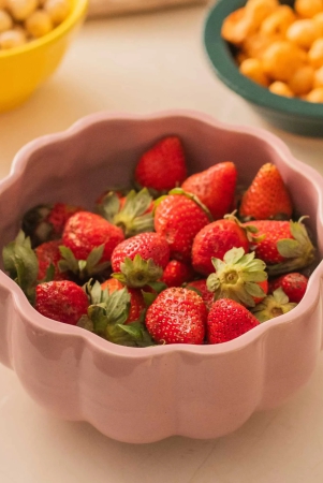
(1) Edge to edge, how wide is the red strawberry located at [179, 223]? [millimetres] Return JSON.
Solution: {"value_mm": 31}
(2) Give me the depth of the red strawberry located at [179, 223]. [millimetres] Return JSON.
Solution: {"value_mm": 632}
